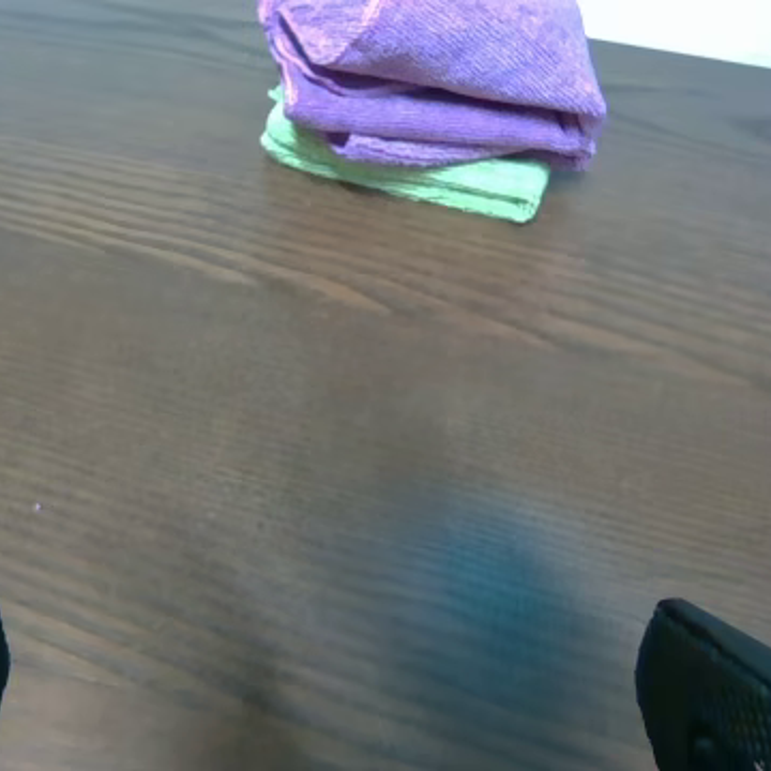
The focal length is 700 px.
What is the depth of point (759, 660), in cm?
7.4
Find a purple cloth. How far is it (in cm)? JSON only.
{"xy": [431, 82], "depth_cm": 31.5}
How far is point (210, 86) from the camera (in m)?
0.44
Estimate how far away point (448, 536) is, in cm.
24.2
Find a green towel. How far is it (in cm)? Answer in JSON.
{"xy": [493, 189], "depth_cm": 35.4}
